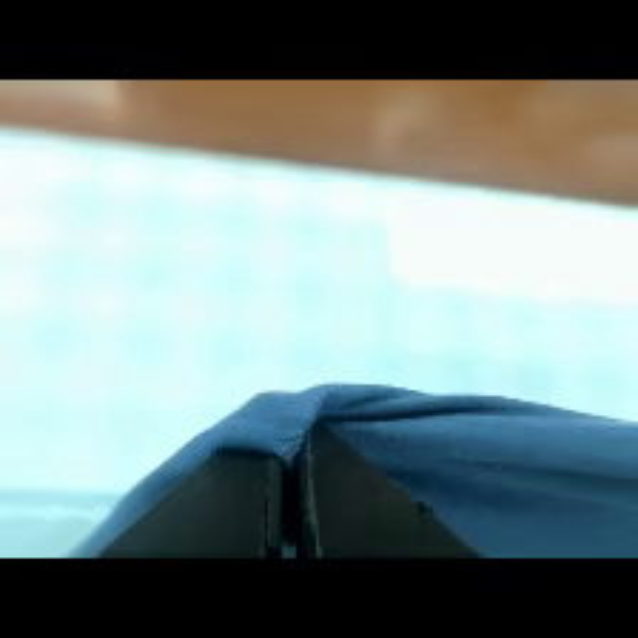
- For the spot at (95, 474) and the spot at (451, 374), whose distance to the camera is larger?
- The spot at (451, 374) is deeper.
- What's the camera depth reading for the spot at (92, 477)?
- I'd say 54.5 centimeters.
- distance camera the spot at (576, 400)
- The camera is 66.1 centimeters from the spot at (576, 400).
